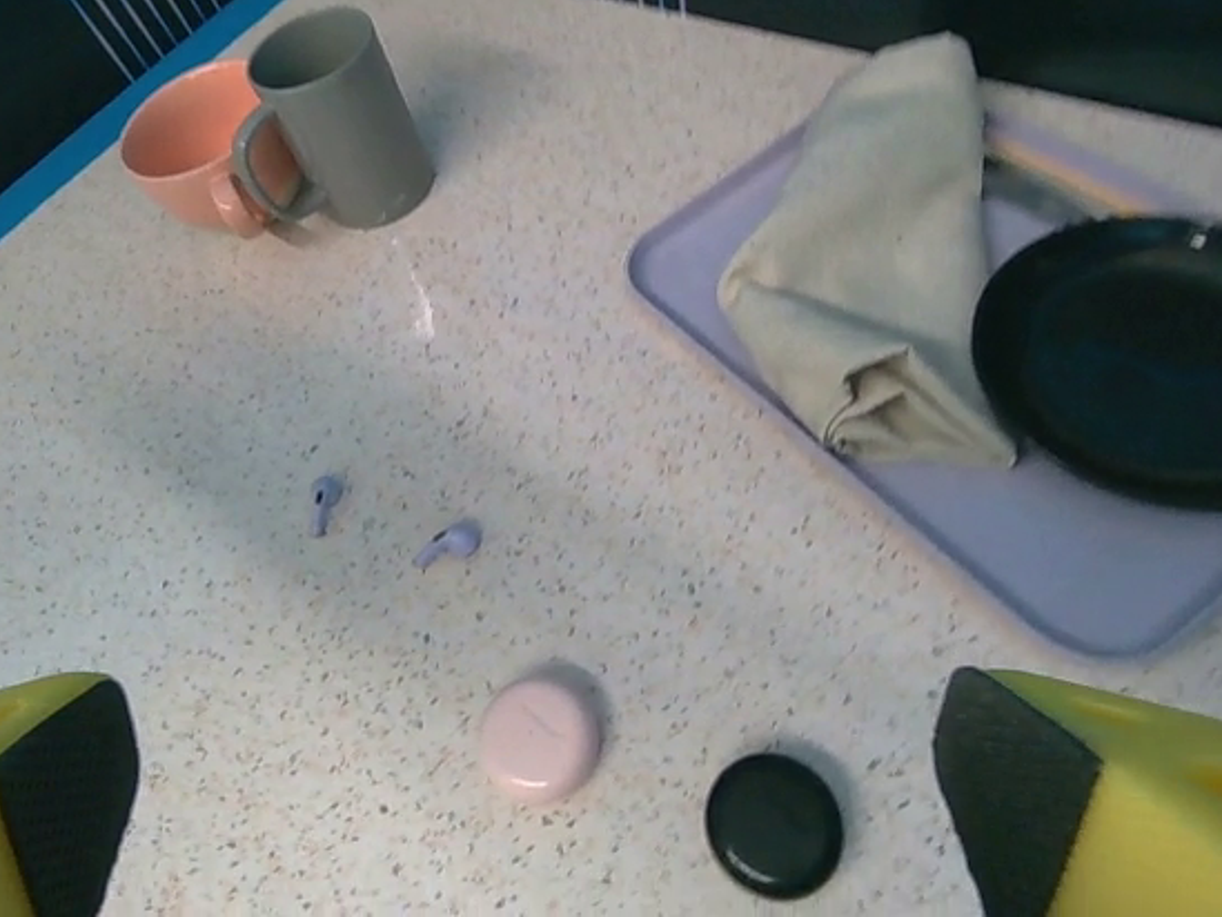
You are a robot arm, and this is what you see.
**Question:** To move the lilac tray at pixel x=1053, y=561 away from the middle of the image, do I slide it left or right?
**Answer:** right

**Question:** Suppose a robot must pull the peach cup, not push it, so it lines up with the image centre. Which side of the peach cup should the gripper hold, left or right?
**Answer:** right

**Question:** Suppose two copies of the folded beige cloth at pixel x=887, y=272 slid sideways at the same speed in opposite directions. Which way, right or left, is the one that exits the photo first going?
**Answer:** right

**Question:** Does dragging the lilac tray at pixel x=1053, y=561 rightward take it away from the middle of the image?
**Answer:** yes

